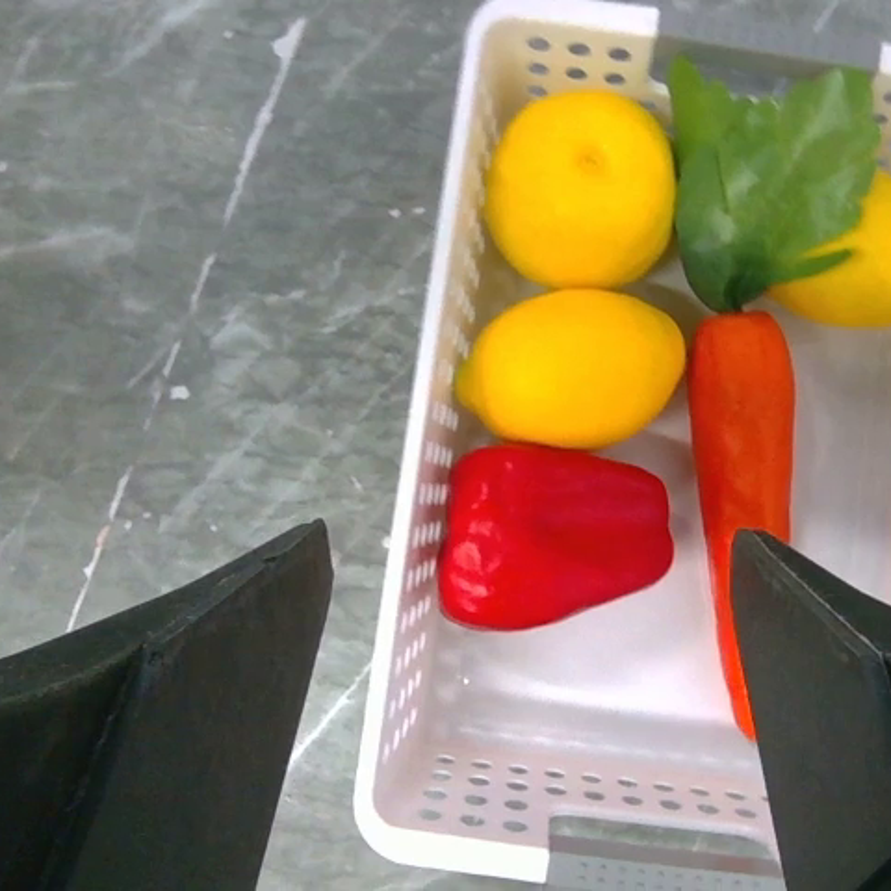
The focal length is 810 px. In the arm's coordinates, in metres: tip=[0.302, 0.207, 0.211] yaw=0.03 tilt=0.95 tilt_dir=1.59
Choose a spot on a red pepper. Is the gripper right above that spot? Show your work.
Red pepper: pixel (561, 539)
Going straight down, the gripper lands at: (544, 527)
Error right in the picture ≈ 0.006 m
Error up in the picture ≈ -0.005 m
Picture right, in the arm's axes = (cos(yaw), sin(yaw)) = (cos(0.03), sin(0.03)) = (1.000, 0.030)
Picture up, in the arm's axes = (-sin(yaw), cos(yaw)) = (-0.030, 1.000)
Move = error right × picture right + error up × picture up = 0.006 × (1.000, 0.030) + (-0.005) × (-0.030, 1.000) = (0.006, -0.005) m
Goal = tip + move = (0.302, 0.207) + (0.006, -0.005) = (0.308, 0.202) m
Distance to move = √(0.006² + (-0.005)²) = 0.008 m
Lined up (within 0.02 m)? 0.008 < 0.02, so yes
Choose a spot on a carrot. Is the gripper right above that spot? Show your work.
Carrot: pixel (741, 366)
Going straight down, the gripper lands at: (544, 527)
Error right in the picture ≈ 0.075 m
Error up in the picture ≈ 0.060 m
Picture right, in the arm's axes = (cos(yaw), sin(yaw)) = (cos(0.03), sin(0.03)) = (1.000, 0.030)
Picture up, in the arm's axes = (-sin(yaw), cos(yaw)) = (-0.030, 1.000)
Move = error right × picture right + error up × picture up = 0.075 × (1.000, 0.030) + 0.060 × (-0.030, 1.000) = (0.073, 0.062) m
Goal = tip + move = (0.302, 0.207) + (0.073, 0.062) = (0.375, 0.269) m
Distance to move = √(0.073² + 0.062²) = 0.096 m
Lined up (within 0.02 m)? 0.096 ≥ 0.02, so no
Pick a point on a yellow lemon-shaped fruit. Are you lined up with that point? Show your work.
Yellow lemon-shaped fruit: pixel (578, 203)
Going straight down, the gripper lands at: (544, 527)
Error right in the picture ≈ 0.011 m
Error up in the picture ≈ 0.115 m
Picture right, in the arm's axes = (cos(yaw), sin(yaw)) = (cos(0.03), sin(0.03)) = (1.000, 0.030)
Picture up, in the arm's axes = (-sin(yaw), cos(yaw)) = (-0.030, 1.000)
Move = error right × picture right + error up × picture up = 0.011 × (1.000, 0.030) + 0.115 × (-0.030, 1.000) = (0.008, 0.115) m
Goal = tip + move = (0.302, 0.207) + (0.008, 0.115) = (0.310, 0.322) m
Distance to move = √(0.008² + 0.115²) = 0.115 m
Lined up (within 0.02 m)? 0.115 ≥ 0.02, so no
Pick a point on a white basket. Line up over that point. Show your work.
White basket: pixel (539, 724)
Going straight down, the gripper lands at: (544, 527)
Error right in the picture ≈ -0.004 m
Error up in the picture ≈ -0.086 m
Picture right, in the arm's axes = (cos(yaw), sin(yaw)) = (cos(0.03), sin(0.03)) = (1.000, 0.030)
Picture up, in the arm's axes = (-sin(yaw), cos(yaw)) = (-0.030, 1.000)
Move = error right × picture right + error up × picture up = -0.004 × (1.000, 0.030) + (-0.086) × (-0.030, 1.000) = (-0.001, -0.086) m
Goal = tip + move = (0.302, 0.207) + (-0.001, -0.086) = (0.301, 0.121) m
Distance to move = √((-0.001)² + (-0.086)²) = 0.086 m
Lined up to begin with (within 0.02 m)? 0.086 ≥ 0.02, so no
